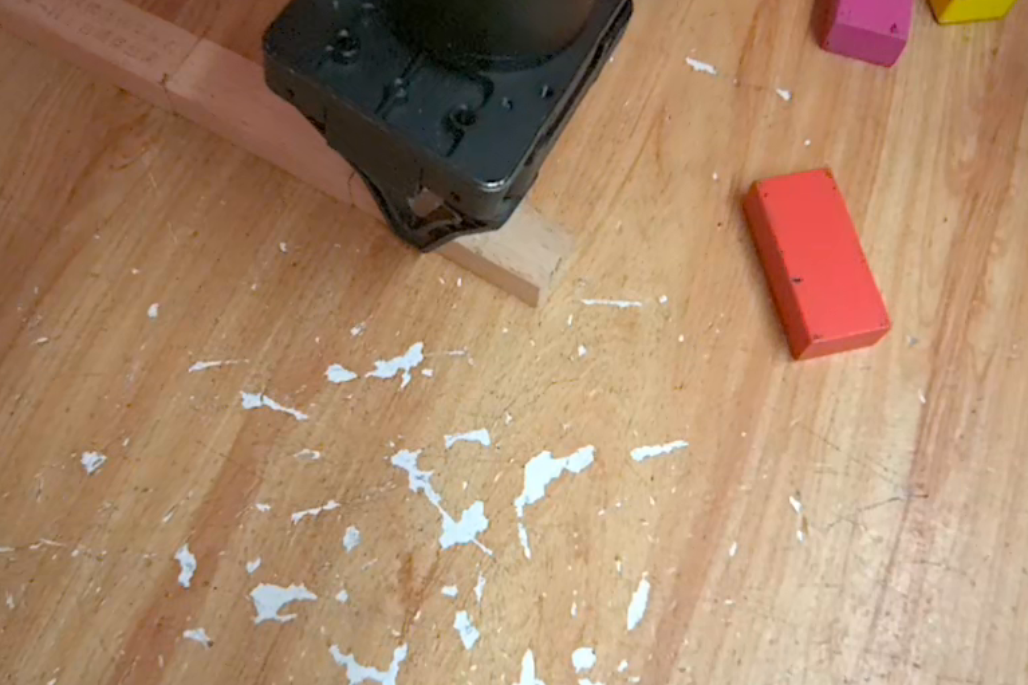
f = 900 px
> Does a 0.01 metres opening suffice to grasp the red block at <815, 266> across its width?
No
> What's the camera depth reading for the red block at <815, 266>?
0.309 metres from the camera.
